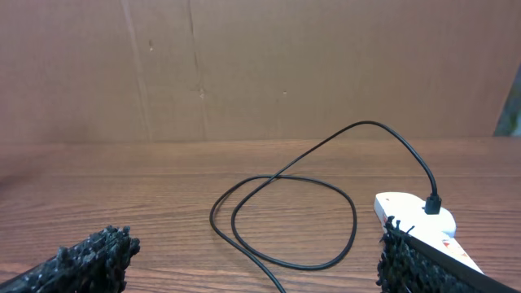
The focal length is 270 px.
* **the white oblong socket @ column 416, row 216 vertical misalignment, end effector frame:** 0.121 meters down
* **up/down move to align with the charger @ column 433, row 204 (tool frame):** 0.105 meters down
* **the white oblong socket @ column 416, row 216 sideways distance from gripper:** 0.174 meters to the right
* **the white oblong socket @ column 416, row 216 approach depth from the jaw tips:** 0.161 meters
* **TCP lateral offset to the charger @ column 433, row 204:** 0.189 meters to the right
